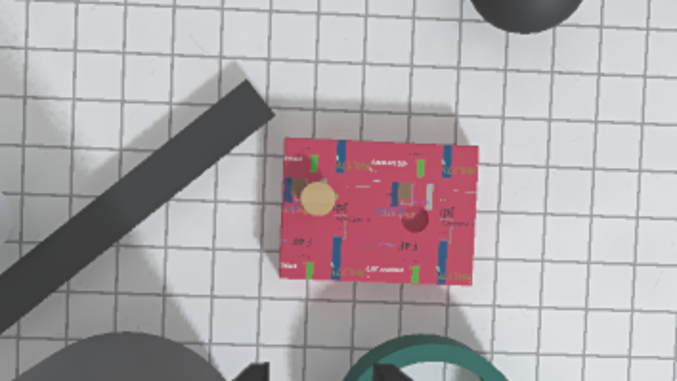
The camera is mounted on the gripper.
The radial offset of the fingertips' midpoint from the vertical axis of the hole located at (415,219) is 7 cm.
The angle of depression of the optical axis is 84 degrees.
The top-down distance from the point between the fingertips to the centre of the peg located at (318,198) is 4 cm.
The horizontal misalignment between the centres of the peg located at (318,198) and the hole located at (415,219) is 5 cm.
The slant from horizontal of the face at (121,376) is 89 degrees.
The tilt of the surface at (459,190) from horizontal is 0 degrees.
